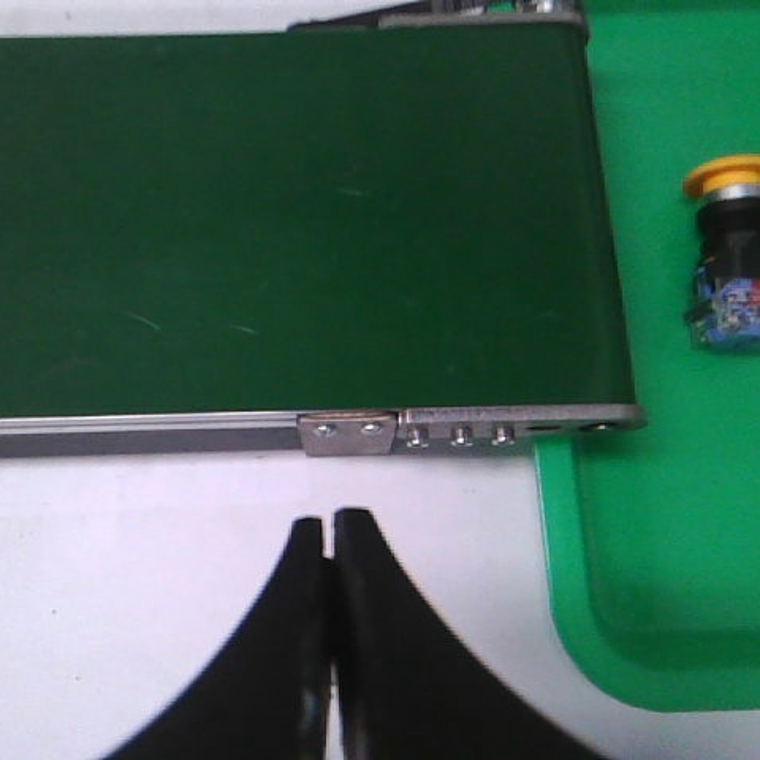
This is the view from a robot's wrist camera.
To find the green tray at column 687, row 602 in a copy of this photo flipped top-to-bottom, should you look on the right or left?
right
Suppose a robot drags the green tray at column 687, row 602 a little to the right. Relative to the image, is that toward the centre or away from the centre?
away from the centre
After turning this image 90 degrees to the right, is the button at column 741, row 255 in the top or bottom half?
bottom
